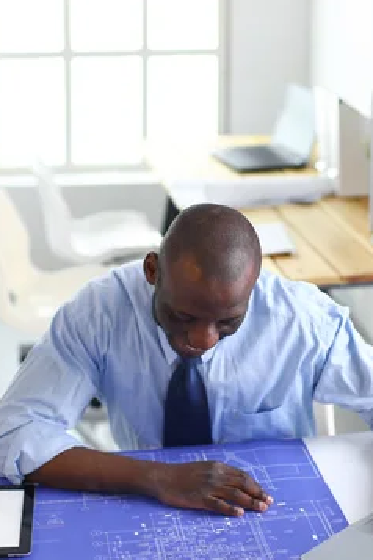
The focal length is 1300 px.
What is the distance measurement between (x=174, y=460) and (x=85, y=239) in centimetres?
245

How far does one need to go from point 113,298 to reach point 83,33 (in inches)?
141

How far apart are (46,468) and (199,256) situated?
0.44 m

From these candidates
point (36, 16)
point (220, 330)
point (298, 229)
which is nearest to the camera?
point (220, 330)

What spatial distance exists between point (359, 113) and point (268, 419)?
192 cm

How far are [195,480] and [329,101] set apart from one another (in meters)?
2.46

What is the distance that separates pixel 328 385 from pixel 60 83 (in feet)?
12.0

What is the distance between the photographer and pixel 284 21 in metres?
5.72

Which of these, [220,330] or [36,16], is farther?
[36,16]

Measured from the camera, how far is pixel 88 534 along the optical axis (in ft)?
6.68

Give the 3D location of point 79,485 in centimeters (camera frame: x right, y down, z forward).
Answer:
(-18, 34, 216)

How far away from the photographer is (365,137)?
4124 mm

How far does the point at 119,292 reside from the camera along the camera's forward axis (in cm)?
232

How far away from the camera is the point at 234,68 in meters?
5.75

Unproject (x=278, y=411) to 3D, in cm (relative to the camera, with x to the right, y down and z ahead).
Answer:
(17, 24, 240)

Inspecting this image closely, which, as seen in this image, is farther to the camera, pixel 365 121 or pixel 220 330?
pixel 365 121

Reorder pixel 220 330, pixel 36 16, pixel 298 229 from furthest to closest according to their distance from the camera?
1. pixel 36 16
2. pixel 298 229
3. pixel 220 330

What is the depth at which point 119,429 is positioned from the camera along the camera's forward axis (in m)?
2.51

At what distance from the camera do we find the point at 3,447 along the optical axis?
2216mm

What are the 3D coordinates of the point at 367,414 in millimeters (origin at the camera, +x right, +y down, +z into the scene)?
(333, 248, 2393)

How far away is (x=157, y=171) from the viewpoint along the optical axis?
4571 mm

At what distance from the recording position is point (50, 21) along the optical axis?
18.6 ft
